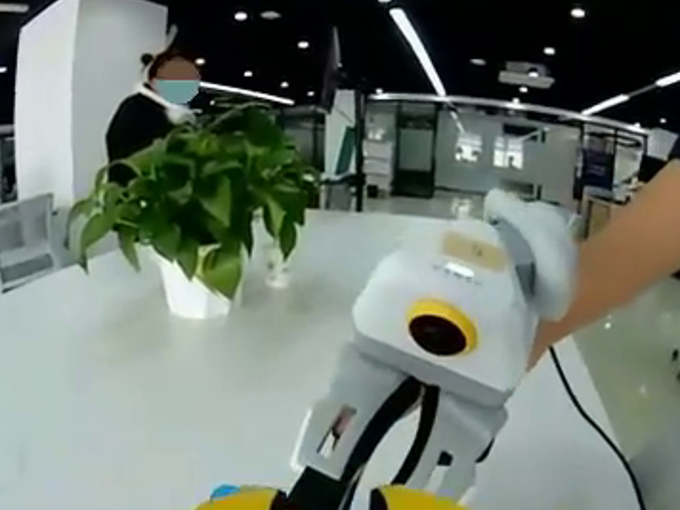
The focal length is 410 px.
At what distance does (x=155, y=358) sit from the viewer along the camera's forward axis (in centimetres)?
49.1

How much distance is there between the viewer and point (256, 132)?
1.944 feet

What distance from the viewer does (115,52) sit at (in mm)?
2691

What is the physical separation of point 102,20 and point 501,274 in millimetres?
3636

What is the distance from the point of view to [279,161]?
1.893 ft

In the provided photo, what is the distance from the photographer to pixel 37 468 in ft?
0.86

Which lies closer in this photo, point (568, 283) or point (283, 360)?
point (568, 283)

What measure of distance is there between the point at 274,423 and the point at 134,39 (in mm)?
3665

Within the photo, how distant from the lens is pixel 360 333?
17.3cm

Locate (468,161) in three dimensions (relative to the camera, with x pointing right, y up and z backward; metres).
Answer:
(1.840, 1.374, -5.498)

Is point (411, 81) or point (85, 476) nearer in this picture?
point (85, 476)

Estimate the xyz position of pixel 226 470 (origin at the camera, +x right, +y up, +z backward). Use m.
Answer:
(-0.100, -0.188, -0.308)

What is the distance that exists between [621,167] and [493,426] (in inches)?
253.87

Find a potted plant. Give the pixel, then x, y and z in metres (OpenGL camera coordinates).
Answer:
(207, 201), at (-0.165, 0.070, -0.486)

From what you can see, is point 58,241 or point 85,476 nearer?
point 85,476

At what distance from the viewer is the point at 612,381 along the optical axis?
195.0cm

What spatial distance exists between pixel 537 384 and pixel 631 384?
7.183ft

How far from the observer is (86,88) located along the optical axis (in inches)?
98.98
